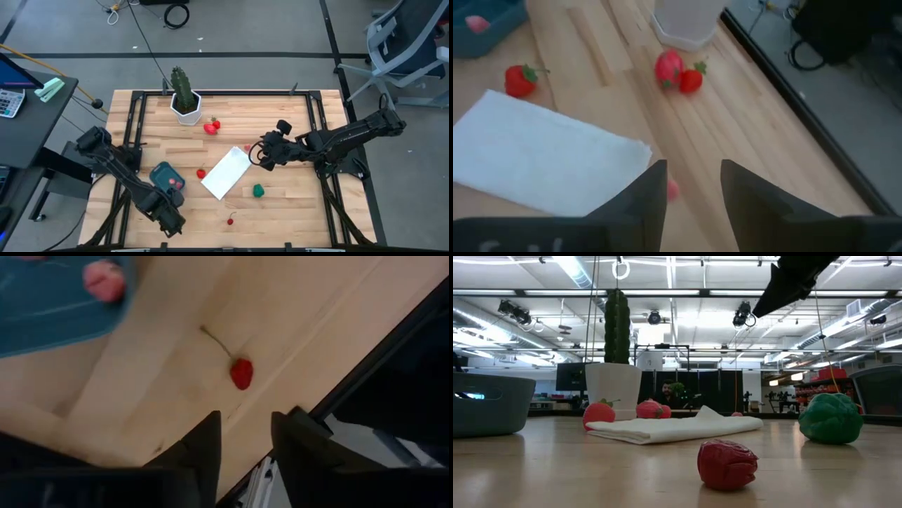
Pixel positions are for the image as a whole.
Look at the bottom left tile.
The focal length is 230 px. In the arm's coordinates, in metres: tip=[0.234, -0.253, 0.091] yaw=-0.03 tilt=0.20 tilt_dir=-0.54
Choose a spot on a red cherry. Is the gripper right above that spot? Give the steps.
Red cherry: at (241, 373)
Spot straight below the gripper: (218, 357)
Offset right in the picture ≈ 0.019 m
Offset up in the picture ≈ -0.012 m
Picture right, in the arm's axes = (cos(yaw), sin(yaw)) = (cos(-0.03), sin(-0.03)) = (1.000, -0.030)
Picture up, in the arm's axes = (-sin(yaw), cos(yaw)) = (0.030, 1.000)
Move = offset right × picture right + offset up × picture up = 0.019 × (1.000, -0.030) + (-0.012) × (0.030, 1.000) = (0.019, -0.013) m
New position = tip + move = (0.234, -0.253) + (0.019, -0.013) = (0.253, -0.266) m
Distance to move = √(0.019² + (-0.013)²) = 0.023 m
Lined up (within 0.02 m)? 0.023 ≥ 0.02, so no
